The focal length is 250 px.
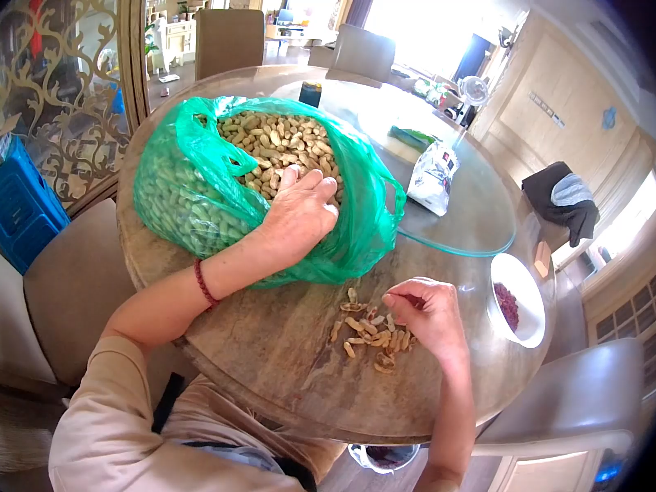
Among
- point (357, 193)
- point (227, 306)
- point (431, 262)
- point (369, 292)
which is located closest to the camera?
point (227, 306)

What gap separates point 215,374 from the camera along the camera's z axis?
0.876 ft

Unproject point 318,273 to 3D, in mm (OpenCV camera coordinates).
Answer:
(-11, 33, 309)

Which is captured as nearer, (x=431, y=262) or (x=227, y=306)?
(x=227, y=306)

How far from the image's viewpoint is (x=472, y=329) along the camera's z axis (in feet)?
1.287

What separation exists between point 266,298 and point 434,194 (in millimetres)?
357

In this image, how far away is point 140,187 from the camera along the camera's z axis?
27.9 centimetres

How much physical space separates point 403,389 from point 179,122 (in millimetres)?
460

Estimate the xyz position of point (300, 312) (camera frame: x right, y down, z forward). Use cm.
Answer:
(-3.6, 8.9, 32.8)

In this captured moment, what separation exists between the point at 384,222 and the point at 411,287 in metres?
0.121

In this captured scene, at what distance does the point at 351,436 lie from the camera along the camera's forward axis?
0.854 feet

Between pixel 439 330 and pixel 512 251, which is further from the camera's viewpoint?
pixel 512 251

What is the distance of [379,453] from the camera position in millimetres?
704

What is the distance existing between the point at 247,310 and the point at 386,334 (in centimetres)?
19.2

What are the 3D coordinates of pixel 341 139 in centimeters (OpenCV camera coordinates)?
(2.3, -16.1, 36.0)

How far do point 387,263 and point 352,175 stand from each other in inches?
6.42

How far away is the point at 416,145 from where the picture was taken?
67.3cm

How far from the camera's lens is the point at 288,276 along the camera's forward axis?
30.1cm

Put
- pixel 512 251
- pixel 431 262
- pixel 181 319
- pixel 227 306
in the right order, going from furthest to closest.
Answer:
pixel 512 251, pixel 431 262, pixel 227 306, pixel 181 319

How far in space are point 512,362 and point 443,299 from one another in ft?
1.080

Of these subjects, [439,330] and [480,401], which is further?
[480,401]

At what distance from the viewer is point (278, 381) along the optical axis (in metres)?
0.269

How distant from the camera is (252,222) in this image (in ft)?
0.958
